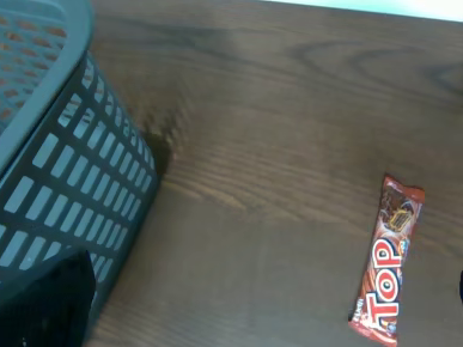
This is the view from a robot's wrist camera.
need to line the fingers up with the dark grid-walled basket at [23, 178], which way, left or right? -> left
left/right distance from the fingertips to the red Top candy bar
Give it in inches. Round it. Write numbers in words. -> right by four inches
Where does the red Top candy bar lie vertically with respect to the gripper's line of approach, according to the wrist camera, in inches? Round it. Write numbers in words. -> down by eleven inches
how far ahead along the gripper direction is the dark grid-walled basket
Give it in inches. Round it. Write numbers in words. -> six inches
